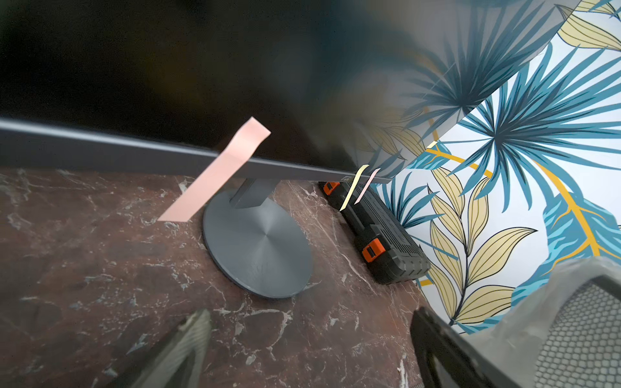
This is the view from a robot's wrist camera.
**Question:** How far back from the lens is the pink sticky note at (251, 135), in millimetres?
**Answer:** About 118 mm.

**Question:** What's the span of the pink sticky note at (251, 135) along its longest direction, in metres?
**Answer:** About 0.075 m.

